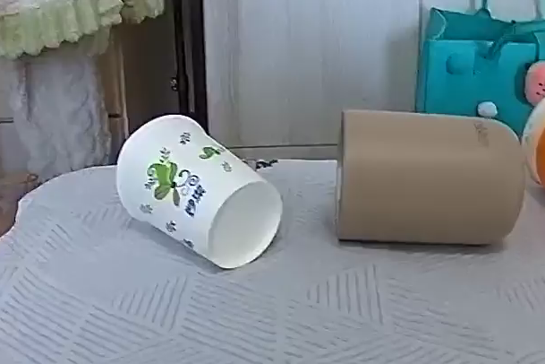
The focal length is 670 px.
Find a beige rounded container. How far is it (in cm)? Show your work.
Pixel: (421, 178)
Opposite edges: (339, 174), (525, 184)
Size in pixels = √((525 − 339)² + (184 − 174)²) = 186 px
True size ≈ 10.5 cm
Depth = focal length × true size ÷ size in pixels = 670 × 10.5 ÷ 186 = 37.8 cm
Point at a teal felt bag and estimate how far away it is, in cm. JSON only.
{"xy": [476, 56], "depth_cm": 86.6}
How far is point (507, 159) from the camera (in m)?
0.360
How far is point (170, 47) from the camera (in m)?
1.291
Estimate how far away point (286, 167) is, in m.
0.494
